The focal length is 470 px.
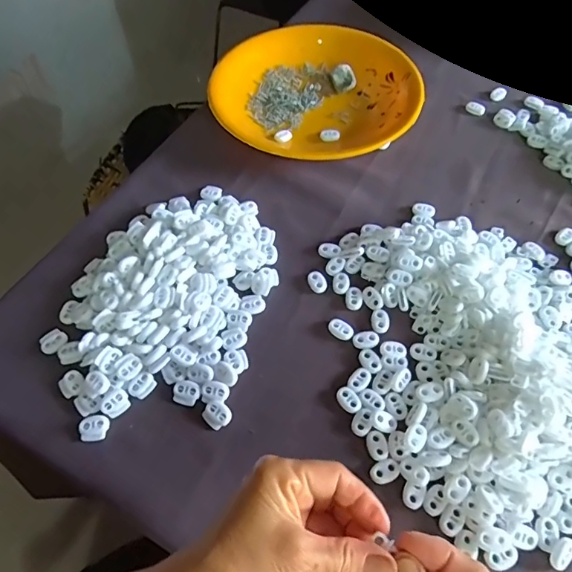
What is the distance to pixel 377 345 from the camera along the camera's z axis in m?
0.400

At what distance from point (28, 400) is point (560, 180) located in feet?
1.874

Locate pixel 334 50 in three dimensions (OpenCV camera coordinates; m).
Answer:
(0.064, -0.310, 0.613)

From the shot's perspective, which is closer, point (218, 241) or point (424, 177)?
point (218, 241)

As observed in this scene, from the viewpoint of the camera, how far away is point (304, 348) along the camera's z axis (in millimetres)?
403

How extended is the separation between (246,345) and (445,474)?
0.185m

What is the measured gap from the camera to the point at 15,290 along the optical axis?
0.439 m

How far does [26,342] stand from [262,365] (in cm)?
20.8

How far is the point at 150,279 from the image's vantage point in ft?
1.368

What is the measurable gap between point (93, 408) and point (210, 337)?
0.108 metres

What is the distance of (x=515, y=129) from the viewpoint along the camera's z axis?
0.556 m

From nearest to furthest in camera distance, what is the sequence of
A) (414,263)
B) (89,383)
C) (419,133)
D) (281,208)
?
(89,383)
(414,263)
(281,208)
(419,133)

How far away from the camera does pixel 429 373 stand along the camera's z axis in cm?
38.7

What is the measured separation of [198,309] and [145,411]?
0.095 meters

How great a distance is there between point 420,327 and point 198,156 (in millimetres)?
310

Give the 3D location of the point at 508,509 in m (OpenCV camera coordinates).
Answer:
(0.156, 0.156, 0.325)

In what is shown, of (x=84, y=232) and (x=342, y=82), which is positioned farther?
(x=342, y=82)

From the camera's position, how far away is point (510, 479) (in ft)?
1.073

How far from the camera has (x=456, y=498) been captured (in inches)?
12.97

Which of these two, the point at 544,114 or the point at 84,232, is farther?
the point at 544,114

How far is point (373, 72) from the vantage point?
603 millimetres

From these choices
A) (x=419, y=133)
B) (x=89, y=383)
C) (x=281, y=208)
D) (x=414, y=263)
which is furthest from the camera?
(x=419, y=133)

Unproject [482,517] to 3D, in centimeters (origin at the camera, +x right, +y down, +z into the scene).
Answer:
(13.7, 16.1, 32.4)
